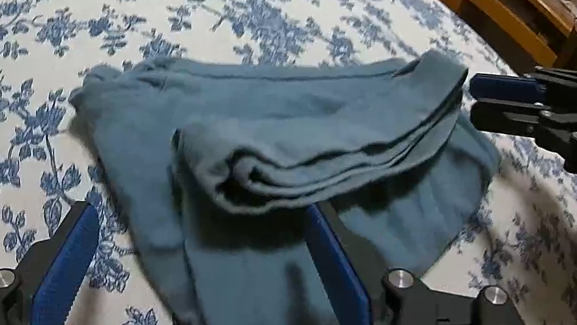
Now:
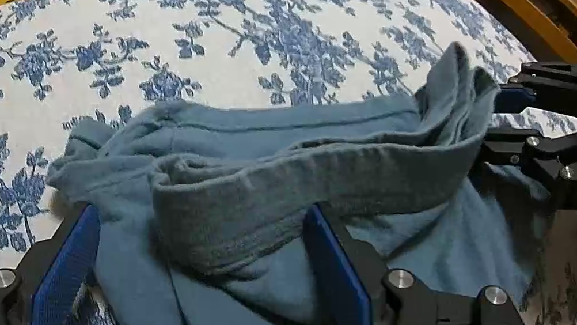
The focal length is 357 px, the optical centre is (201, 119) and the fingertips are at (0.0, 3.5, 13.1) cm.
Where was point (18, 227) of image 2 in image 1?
[40, 143]
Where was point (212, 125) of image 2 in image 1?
[197, 72]
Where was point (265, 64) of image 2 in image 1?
[239, 37]
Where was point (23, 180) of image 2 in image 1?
[46, 110]
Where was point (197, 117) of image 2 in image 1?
[185, 66]
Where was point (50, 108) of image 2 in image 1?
[68, 62]
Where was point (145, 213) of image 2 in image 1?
[146, 118]
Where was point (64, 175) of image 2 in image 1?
[81, 92]
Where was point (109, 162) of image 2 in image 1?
[117, 83]
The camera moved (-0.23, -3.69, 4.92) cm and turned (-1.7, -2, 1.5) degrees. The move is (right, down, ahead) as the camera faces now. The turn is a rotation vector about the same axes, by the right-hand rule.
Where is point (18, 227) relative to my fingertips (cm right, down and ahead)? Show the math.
In image 1: (40, 143)
Lens distortion: too large to triangulate
Depth by eye ≈ 13.5 cm
Right of the camera ≈ -7.9 cm
Down from the camera ≈ 4.7 cm
From the fingertips = (right, down, depth) - fingertips = (-7.9, 4.7, 13.5) - (0.0, 3.5, 13.1) = (-7.9, 1.2, 0.4) cm
If I closed now, would that point be between the fingertips? no
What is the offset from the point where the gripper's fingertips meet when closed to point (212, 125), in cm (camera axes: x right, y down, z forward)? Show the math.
In image 1: (197, 72)
Lens distortion: small
Without the rotation = (197, 72) rotated by (1.7, 2, -1.5) degrees = (208, 61)
Shift in y = 61 - 125 = -64 px
Pixels from centre = 61 - 119 = -58 px
Depth = (focal length × move down - pixels from centre × move ahead) / shift = (357 × (-3.69) - (-58) × 4.92) / (-64) = (-1317.33 - (-285.36)) / (-64) = -1031.97 / (-64) = 16.1 cm
Right of the camera = (x - centre x) × depth / focal length = (212 - 201) × 16.1 / 357 = 0.5 cm
Down from the camera = (y - centre y) × depth / focal length = (125 - 119) × 16.1 / 357 = 0.3 cm
From the fingertips = (right, down, depth) - fingertips = (0.5, 0.3, 16.1) - (0.0, 3.5, 13.1) = (0.5, -3.2, 3.0) cm
If I closed now, would that point be between the fingertips? no
